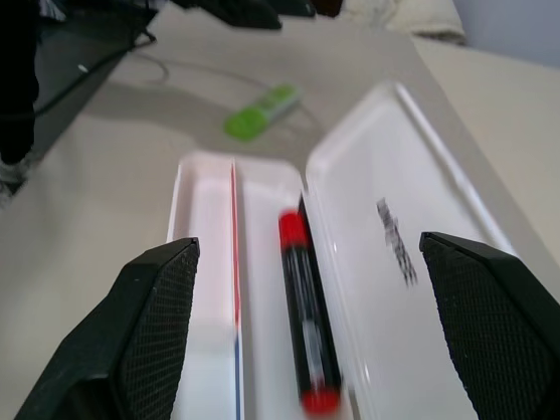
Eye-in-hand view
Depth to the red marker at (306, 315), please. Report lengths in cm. Depth: 20.0 cm.
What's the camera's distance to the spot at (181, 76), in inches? 15.5 in, roughly.
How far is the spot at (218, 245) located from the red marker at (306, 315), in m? Around 0.076 m.
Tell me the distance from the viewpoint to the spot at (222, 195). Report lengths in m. About 0.277 m.
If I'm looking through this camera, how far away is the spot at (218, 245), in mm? Approximately 246 mm.
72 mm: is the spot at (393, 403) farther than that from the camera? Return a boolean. true
